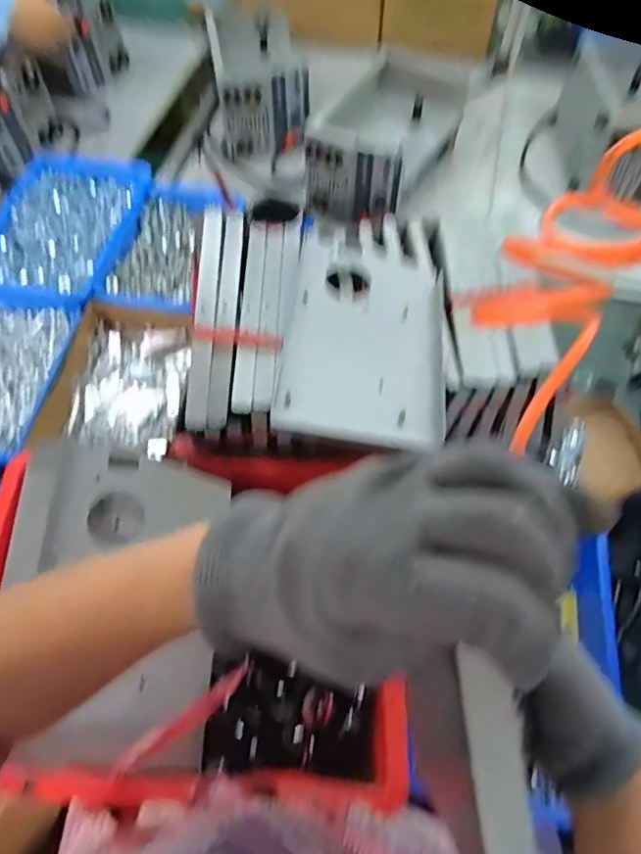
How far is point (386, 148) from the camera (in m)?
0.874
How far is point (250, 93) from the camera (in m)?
0.958
